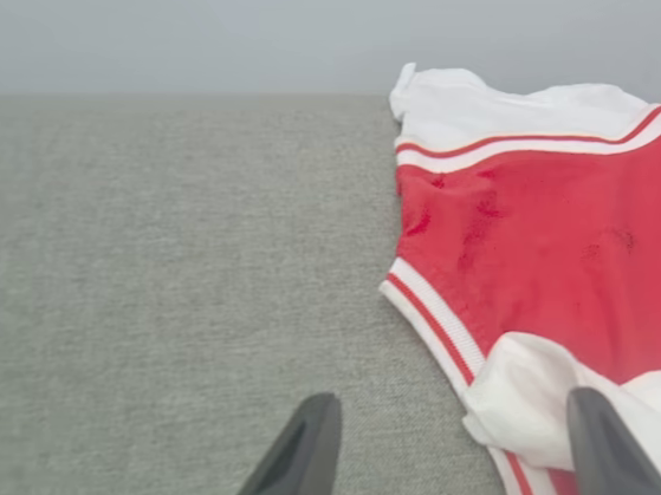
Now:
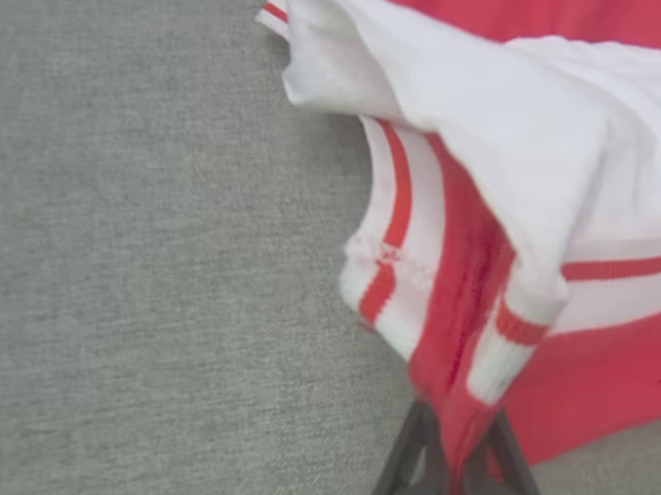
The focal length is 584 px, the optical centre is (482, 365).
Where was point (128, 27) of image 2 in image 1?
[243, 355]
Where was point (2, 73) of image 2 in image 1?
[105, 419]
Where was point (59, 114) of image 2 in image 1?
[172, 474]
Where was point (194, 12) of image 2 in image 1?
[312, 332]
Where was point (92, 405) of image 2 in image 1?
out of view
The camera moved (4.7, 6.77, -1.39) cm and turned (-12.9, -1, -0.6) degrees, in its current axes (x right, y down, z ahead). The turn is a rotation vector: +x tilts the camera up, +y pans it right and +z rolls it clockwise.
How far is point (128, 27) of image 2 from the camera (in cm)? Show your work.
Match in image 1: (243, 355)
Lens distortion: too large to triangulate
Depth by eye ≈ 18.7 cm
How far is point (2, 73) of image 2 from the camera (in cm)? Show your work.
Match in image 1: (105, 419)
Lens distortion: too large to triangulate
Depth by eye ≈ 17.2 cm
